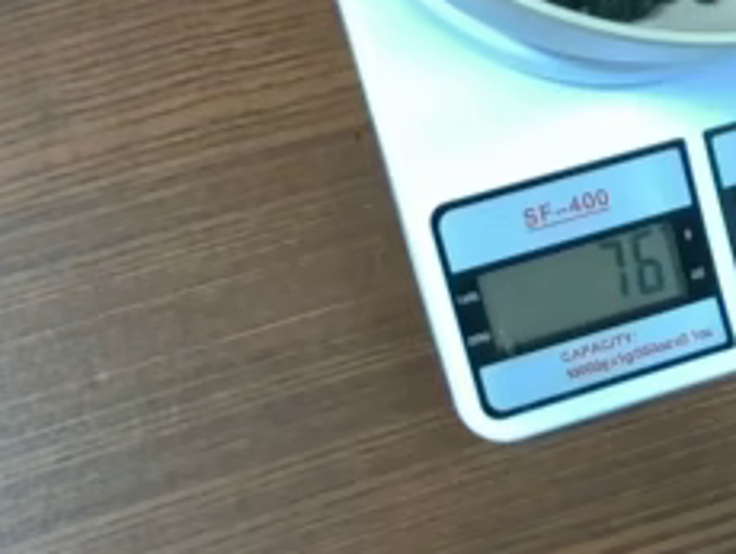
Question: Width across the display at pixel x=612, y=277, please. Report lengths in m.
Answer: 0.019m

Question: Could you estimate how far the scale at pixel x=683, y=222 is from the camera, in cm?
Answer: 26.6cm

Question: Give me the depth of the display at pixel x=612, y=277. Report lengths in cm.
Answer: 26.4cm

